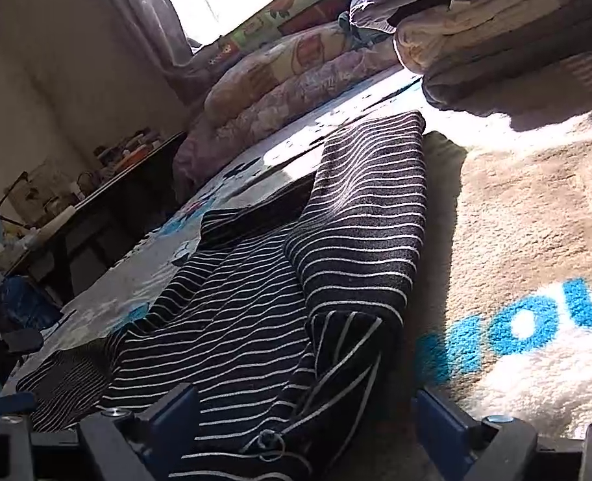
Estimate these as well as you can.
- I want to know how far the surface at [36, 237] is from the surface at [139, 187].
- The 3D distance between the surface at [36, 237] and the surface at [139, 187] comes to 0.95m.
- Along the viewing direction, how far away is the surface at [418, 59]?
- The distance between the camera and the surface at [418, 59] comes out to 0.51m.
- Which sits in front relative to the camera, the surface at [56, 228] or the surface at [316, 296]?
- Of the surface at [56, 228] and the surface at [316, 296], the camera is closer to the surface at [316, 296].
- Which object has the greater depth, the surface at [47, 147] or the surface at [36, 237]?
- Comparing how far the surface at [47, 147] and the surface at [36, 237] are from the camera, the farther is the surface at [47, 147].
- State how much farther from the camera the surface at [139, 187] is than the surface at [480, 274].
- Along the optical axis, the surface at [139, 187] lies beyond the surface at [480, 274] by 2.15m.
- What is the Euclidean distance between the surface at [480, 274] and the surface at [56, 228]?
- A string stretched from the surface at [480, 274] to the surface at [56, 228] would measure 1.50m.
- What distance is there between the surface at [316, 296] and the surface at [47, 147]?
- From the surface at [316, 296] to the surface at [47, 147] it is 2.49m.
